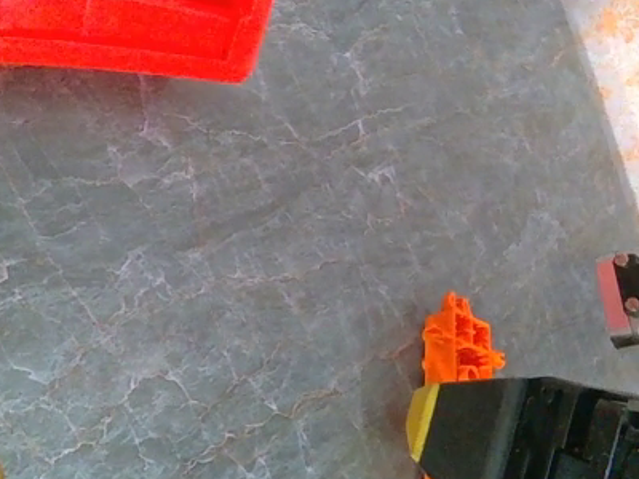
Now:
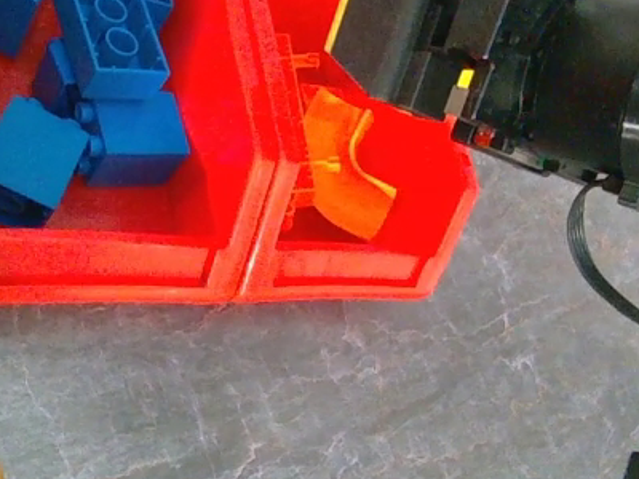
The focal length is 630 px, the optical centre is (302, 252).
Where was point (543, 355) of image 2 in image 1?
[405, 167]
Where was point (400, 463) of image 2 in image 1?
[223, 284]
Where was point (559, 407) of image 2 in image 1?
[424, 224]
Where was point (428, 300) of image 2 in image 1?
[260, 96]
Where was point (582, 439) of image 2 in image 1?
[449, 258]
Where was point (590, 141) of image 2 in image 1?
moved
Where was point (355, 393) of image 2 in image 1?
[159, 201]
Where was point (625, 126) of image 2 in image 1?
out of view
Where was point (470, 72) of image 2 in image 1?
out of view
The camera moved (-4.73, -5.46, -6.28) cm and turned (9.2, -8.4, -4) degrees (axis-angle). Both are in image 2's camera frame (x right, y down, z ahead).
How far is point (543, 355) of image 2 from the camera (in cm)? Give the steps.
Match in image 1: (405, 167)
Lens distortion: small
With the camera's turn undone = (405, 167) rotated by (-9.2, 8.4, 4) degrees = (504, 278)
Shift in y = 278 - 355 = -77 px
Pixels from centre = 278 - 252 = 26 px
Depth = (focal length · move down - pixels from centre · move ahead) / shift = (630 · (-5.46) - 26 · (-6.28)) / (-77) = (-3439.8 - (-163.28)) / (-77) = -3276.52 / (-77) = 42.6 cm
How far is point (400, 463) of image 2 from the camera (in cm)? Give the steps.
Match in image 1: (223, 284)
Lens distortion: small
With the camera's turn undone = (223, 284) rotated by (-9.2, 8.4, 4) degrees = (310, 384)
Shift in x = 310 - 400 = -90 px
Pixels from centre = 310 - 302 = 8 px
Depth = (focal length · move right - pixels from centre · move ahead) / shift = (630 · (-4.73) - 8 · (-6.28)) / (-90) = (-2979.9 - (-50.24)) / (-90) = -2929.66 / (-90) = 32.6 cm
